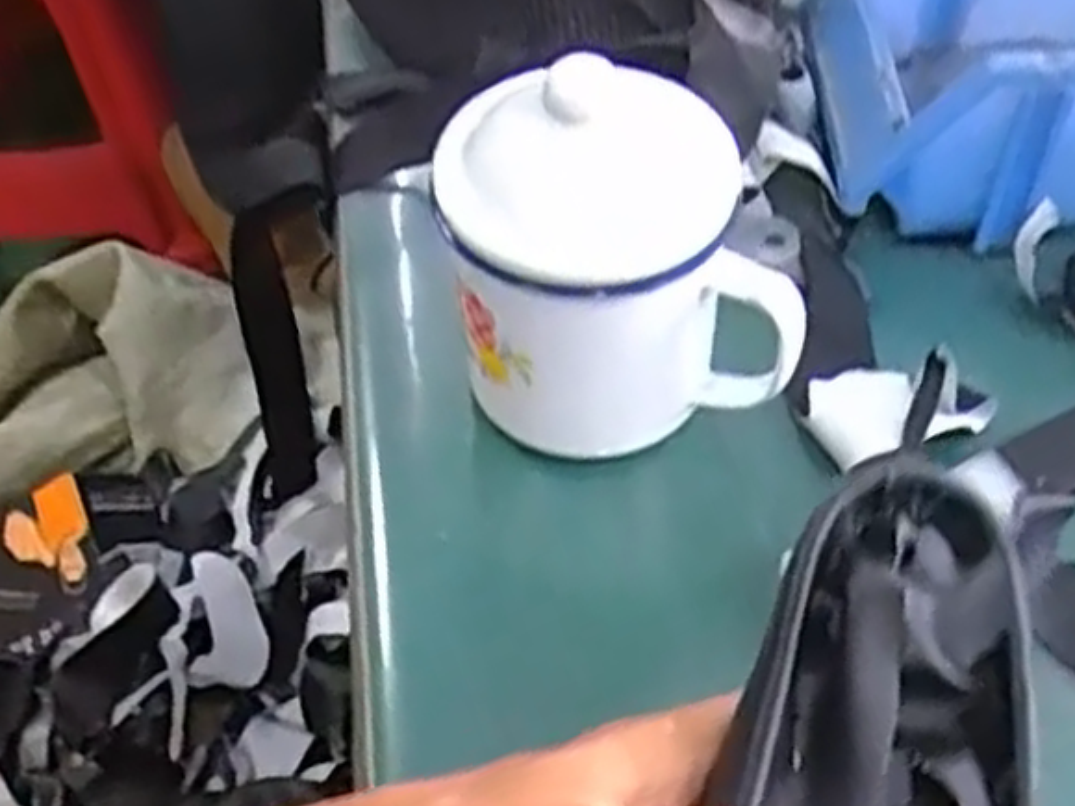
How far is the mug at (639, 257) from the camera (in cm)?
37.6
